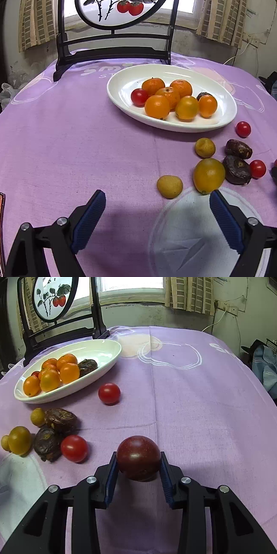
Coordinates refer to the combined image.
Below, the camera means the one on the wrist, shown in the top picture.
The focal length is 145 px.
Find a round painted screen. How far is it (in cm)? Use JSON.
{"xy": [112, 54], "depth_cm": 35.5}
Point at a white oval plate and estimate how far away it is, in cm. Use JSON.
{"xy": [121, 90], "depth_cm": 26.4}
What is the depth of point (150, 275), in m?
0.102
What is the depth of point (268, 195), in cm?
16.8
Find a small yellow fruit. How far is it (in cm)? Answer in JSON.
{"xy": [169, 186], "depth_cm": 14.4}
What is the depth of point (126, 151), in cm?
18.8
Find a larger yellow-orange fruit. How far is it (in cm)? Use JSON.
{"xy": [209, 175], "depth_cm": 14.6}
